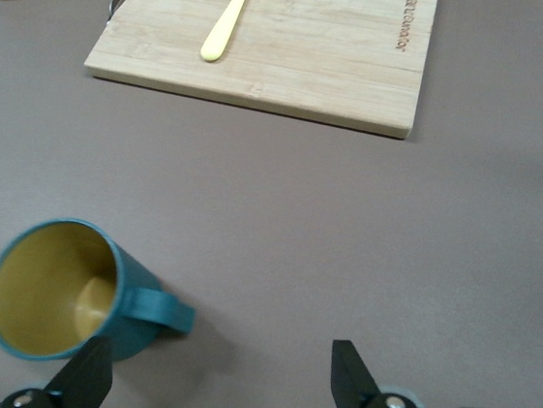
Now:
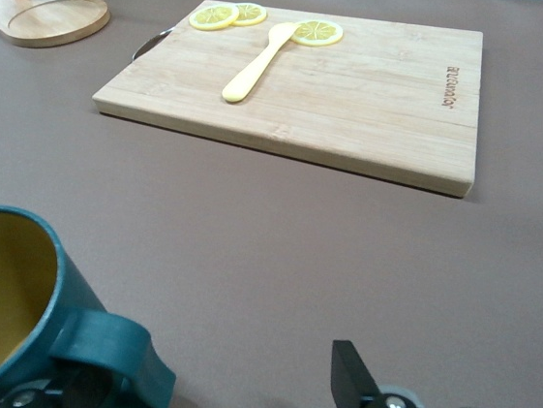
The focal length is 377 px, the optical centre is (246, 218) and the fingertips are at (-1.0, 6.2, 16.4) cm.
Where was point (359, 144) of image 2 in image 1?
[321, 98]
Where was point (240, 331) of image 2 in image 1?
[238, 264]
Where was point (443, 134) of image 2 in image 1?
[393, 81]
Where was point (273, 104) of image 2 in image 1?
[247, 59]
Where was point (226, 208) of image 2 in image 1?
[215, 164]
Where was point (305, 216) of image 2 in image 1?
[278, 167]
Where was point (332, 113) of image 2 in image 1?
[299, 66]
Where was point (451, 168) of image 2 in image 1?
[395, 116]
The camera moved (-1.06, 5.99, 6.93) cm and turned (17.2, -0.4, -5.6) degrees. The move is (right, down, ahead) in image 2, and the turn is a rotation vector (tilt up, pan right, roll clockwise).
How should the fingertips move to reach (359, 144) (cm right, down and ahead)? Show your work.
Same point in image 1: (321, 98)
Lens distortion: small
Without the rotation = (321, 98) rotated by (-17.2, 0.4, 5.6) degrees = (326, 222)
Parallax in y = 222 - 144 = 78 px
Pixels from centre = 222 - 218 = 4 px
Depth = (focal length · move down - pixels from centre · move ahead) / parallax = (377 · 5.99 - 4 · 6.93) / 78 = (2258.23 - 27.72) / 78 = 2230.51 / 78 = 28.6 cm
Right of the camera = (x - centre x) · depth / focal length = (359 - 246) · 28.6 / 377 = 8.6 cm
Down from the camera = (y - centre y) · depth / focal length = (144 - 218) · 28.6 / 377 = -5.6 cm
From the fingertips = (right, down, depth) - fingertips = (8.6, -5.6, 28.6) - (-1.0, 6.2, 16.4) = (9.6, -11.8, 12.2) cm
Between the fingers? no
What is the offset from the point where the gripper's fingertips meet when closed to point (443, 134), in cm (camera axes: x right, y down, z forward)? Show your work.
Same point in image 1: (393, 81)
Lens distortion: small
Without the rotation = (393, 81) rotated by (-17.2, 0.4, 5.6) degrees = (395, 213)
Parallax in y = 213 - 134 = 79 px
Pixels from centre = 213 - 218 = -5 px
Depth = (focal length · move down - pixels from centre · move ahead) / parallax = (377 · 5.99 - (-5) · 6.93) / 79 = (2258.23 - (-34.65)) / 79 = 2292.88 / 79 = 29.0 cm
Right of the camera ≈ 15.4 cm
Down from the camera ≈ -6.5 cm
From the fingertips = (right, down, depth) - fingertips = (15.4, -6.5, 29.0) - (-1.0, 6.2, 16.4) = (16.4, -12.7, 12.6) cm
Between the fingers? no
